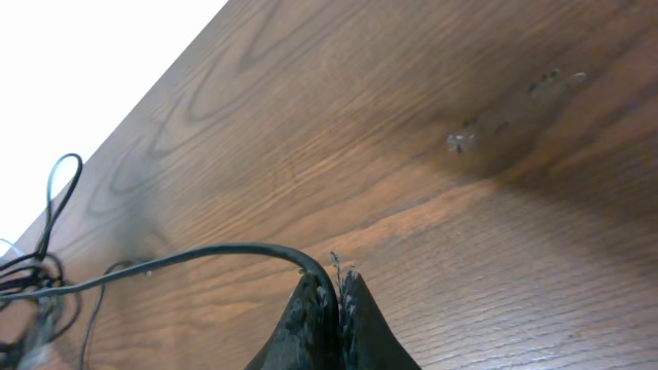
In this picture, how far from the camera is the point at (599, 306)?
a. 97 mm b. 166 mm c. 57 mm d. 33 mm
b
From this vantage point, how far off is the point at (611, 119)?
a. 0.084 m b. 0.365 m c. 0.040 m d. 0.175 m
d
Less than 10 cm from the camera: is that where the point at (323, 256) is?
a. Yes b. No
b
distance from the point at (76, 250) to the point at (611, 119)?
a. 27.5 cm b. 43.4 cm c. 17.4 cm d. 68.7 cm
d
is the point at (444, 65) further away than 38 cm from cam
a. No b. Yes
a
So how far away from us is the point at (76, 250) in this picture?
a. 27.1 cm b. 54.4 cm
b
